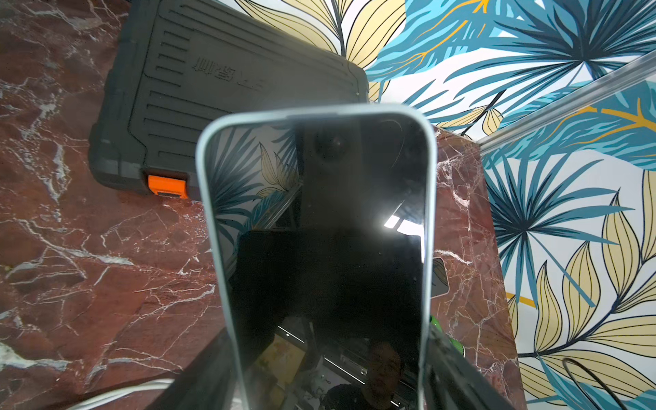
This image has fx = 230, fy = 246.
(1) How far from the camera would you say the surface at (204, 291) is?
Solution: 311 mm
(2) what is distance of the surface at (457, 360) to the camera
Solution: 72 mm
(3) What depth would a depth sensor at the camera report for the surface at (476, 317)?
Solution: 535 mm
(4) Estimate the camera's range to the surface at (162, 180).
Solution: 263 mm
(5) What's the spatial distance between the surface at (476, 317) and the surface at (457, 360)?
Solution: 591 mm
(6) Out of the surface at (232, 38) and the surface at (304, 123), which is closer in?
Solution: the surface at (304, 123)
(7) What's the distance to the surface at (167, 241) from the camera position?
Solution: 306 mm
